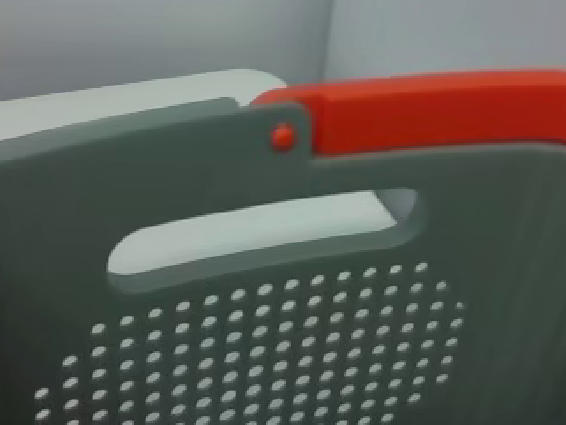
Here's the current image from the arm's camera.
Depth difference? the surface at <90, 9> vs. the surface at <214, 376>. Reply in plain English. 29.6 cm farther.
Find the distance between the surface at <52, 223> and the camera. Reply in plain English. The depth is 31.8 cm.
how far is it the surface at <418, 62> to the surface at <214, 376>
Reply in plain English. roughly 31.8 cm
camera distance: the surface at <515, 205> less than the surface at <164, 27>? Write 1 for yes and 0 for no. 1
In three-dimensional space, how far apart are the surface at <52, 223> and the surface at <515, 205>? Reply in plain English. About 17.8 cm.
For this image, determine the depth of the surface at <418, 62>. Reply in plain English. That's 64.9 cm.
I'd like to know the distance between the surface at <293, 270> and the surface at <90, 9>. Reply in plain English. Looks like 36.7 cm.
